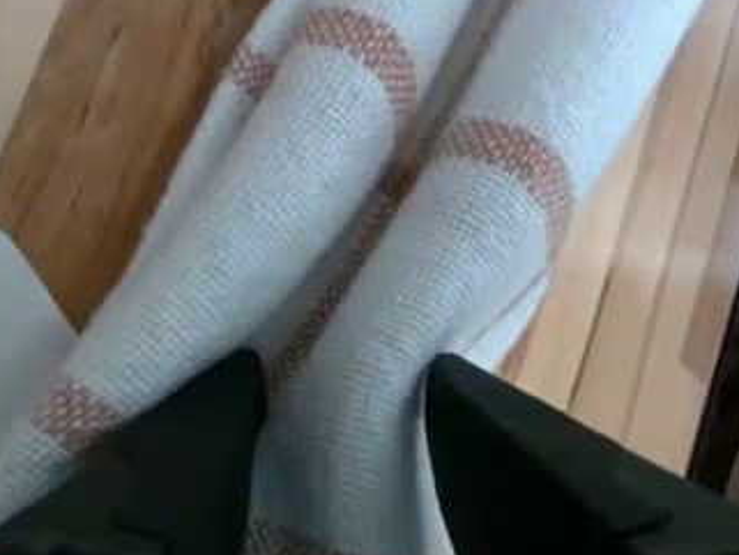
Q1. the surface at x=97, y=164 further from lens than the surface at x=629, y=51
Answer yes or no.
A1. no

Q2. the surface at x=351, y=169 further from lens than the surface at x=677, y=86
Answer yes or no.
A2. no

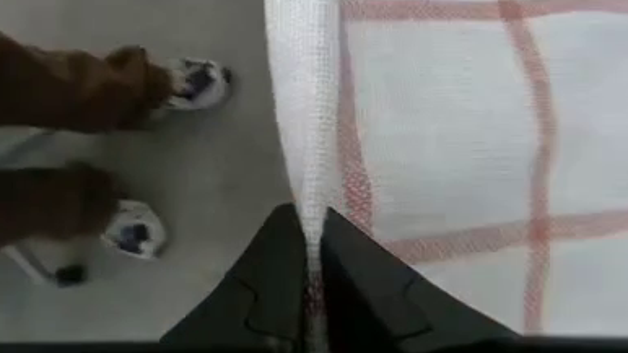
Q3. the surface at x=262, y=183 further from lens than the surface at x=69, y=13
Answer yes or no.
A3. no

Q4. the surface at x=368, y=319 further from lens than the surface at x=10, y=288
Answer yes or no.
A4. no

